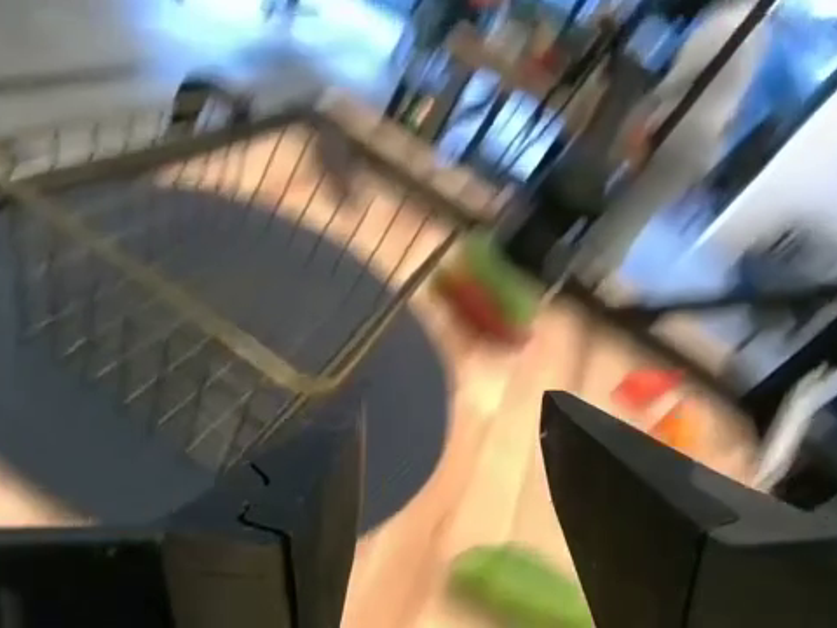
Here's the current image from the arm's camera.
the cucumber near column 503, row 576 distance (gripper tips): 281 millimetres
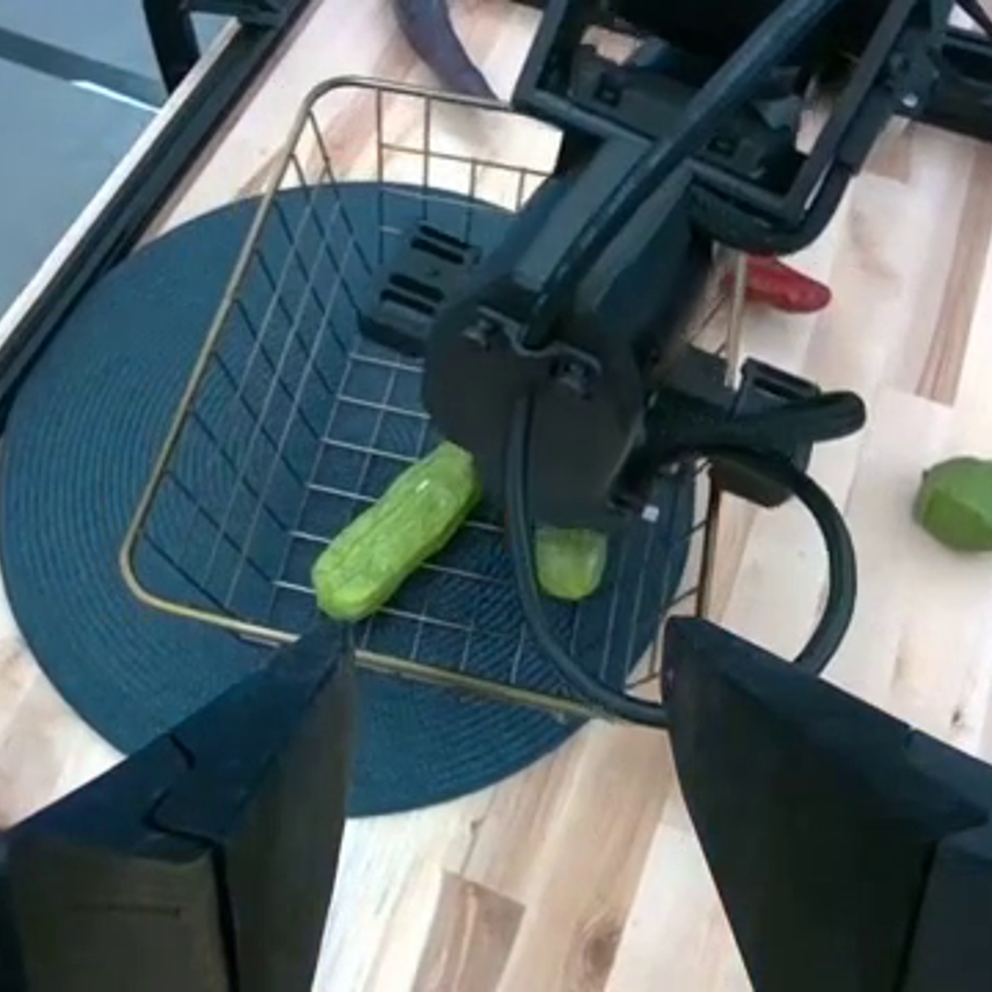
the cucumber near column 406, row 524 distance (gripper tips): 331 millimetres
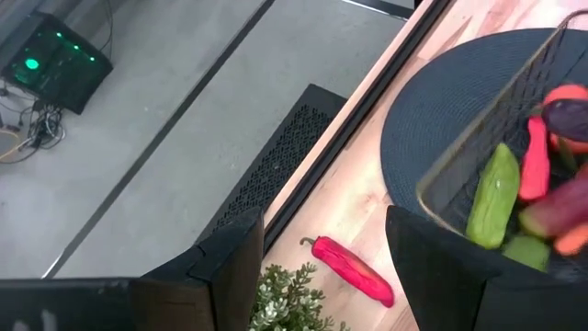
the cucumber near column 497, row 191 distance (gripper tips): 337 millimetres
